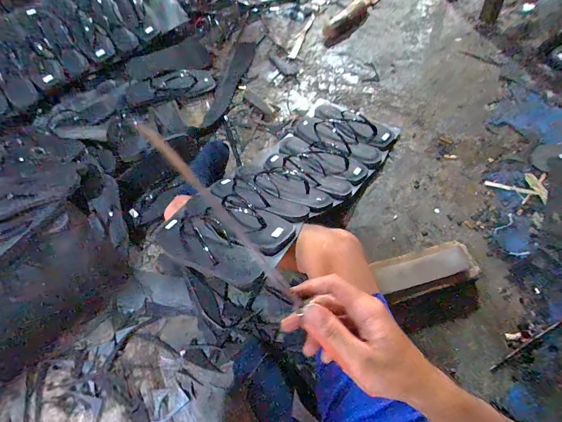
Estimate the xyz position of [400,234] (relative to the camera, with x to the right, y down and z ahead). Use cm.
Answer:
(28.4, 5.7, 70.8)

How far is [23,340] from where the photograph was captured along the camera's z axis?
614 millimetres

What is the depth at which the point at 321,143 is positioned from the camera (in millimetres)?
818

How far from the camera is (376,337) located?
263 mm

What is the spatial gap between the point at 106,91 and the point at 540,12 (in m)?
1.903

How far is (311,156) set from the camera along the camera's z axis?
31.42 inches

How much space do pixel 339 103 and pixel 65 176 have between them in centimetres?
78.0

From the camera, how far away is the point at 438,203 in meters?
0.745

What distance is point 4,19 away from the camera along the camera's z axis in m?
0.893

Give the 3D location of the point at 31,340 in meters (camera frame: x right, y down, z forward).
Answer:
(-0.518, 0.269, 0.615)

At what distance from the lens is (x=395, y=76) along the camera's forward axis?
98.7 cm

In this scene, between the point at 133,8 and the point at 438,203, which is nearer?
the point at 438,203

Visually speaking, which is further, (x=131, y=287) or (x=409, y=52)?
(x=409, y=52)

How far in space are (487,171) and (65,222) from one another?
1028mm

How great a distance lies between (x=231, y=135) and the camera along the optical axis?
87.7 centimetres

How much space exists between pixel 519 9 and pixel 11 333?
1.943m

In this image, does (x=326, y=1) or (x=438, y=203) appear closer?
(x=438, y=203)

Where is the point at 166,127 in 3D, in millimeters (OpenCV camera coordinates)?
(-336, -246, 874)

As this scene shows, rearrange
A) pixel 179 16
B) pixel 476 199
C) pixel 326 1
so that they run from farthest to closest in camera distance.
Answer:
pixel 326 1, pixel 179 16, pixel 476 199

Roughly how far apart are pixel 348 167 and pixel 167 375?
612 millimetres

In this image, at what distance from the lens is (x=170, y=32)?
101.7cm

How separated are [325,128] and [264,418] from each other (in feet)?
2.321

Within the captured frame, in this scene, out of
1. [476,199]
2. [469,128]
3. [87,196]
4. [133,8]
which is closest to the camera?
[87,196]
